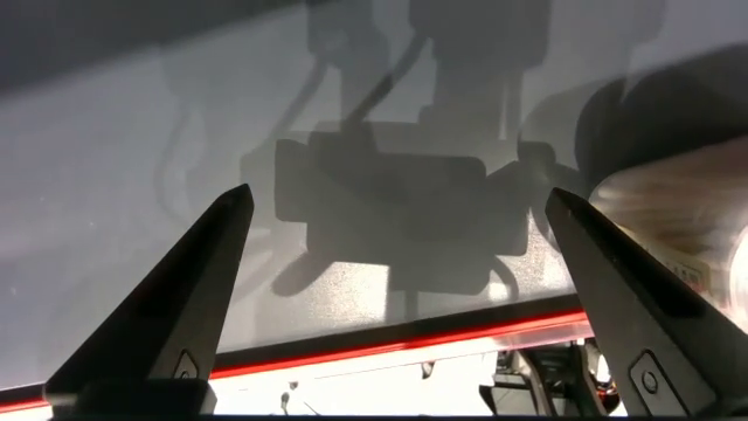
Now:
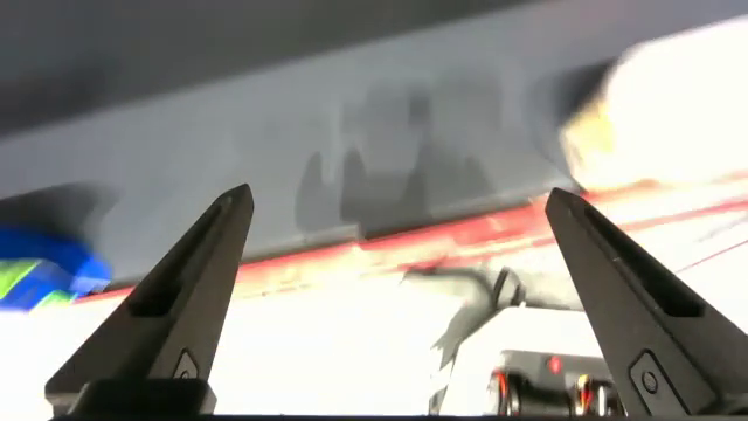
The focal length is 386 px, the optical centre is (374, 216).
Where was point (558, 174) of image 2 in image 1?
hidden
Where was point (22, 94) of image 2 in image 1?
out of view
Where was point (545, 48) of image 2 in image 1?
[606, 17]
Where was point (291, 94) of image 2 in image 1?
[149, 119]
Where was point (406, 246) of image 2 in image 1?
[356, 364]
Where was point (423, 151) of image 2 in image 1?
[377, 219]
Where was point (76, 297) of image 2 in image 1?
out of view
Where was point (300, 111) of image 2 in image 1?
[169, 150]
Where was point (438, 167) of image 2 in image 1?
[403, 248]
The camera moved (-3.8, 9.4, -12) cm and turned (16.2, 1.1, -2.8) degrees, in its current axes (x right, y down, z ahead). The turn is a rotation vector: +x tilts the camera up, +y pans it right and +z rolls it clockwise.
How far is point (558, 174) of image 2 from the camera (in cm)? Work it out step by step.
In image 1: hidden, so can't triangulate
Estimated depth ≈ 26.2 cm
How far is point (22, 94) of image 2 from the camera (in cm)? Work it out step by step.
In image 1: out of view, so can't triangulate
Estimated depth ≈ 31.4 cm
